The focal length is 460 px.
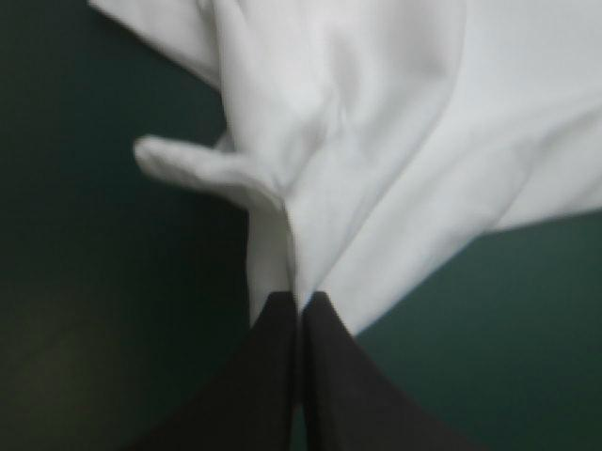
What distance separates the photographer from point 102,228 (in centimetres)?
20.6

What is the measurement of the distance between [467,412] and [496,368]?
0.024 meters

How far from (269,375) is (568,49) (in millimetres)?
213

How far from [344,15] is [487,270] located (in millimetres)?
133

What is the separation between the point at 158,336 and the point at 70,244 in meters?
0.056

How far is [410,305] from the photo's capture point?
8.20 inches

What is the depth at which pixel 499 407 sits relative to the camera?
0.211m

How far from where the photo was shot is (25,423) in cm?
19.6

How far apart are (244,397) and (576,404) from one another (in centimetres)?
20.7

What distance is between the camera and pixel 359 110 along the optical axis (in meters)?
0.202

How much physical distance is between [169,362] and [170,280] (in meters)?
0.035

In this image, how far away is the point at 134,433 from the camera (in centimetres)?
19.9

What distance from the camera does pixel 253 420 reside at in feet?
0.214

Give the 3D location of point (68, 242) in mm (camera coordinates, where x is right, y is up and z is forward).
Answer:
(-100, -18, 204)

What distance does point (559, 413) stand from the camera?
0.214 meters

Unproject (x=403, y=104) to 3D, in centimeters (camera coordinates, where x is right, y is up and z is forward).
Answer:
(4.5, 4.2, 20.0)

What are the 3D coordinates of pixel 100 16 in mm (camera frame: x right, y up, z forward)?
(-90, 86, 215)

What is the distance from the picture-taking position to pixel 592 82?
214 mm
